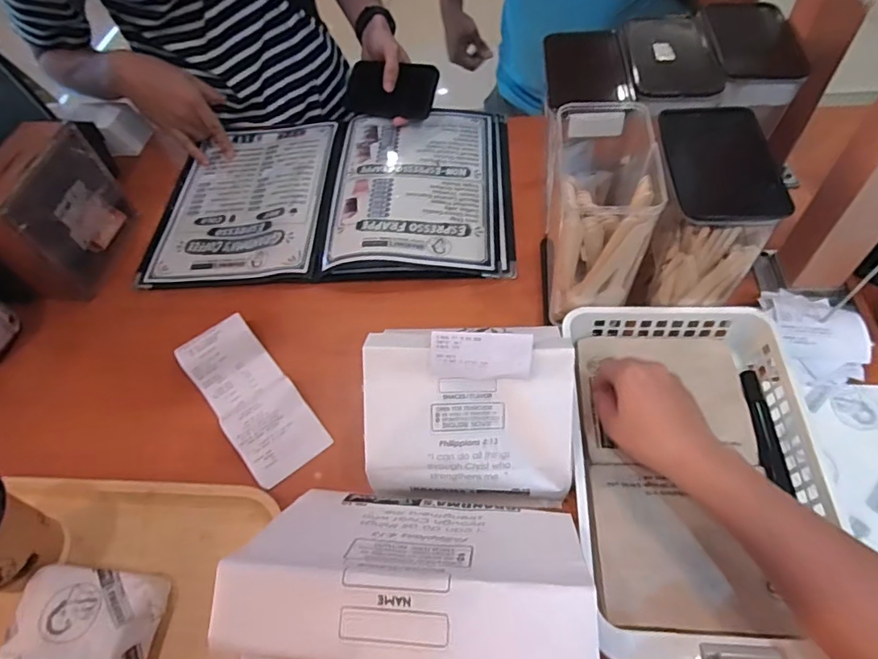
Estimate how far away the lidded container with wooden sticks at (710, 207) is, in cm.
51.3
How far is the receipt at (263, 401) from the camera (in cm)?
55.3
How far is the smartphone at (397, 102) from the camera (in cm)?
76.5
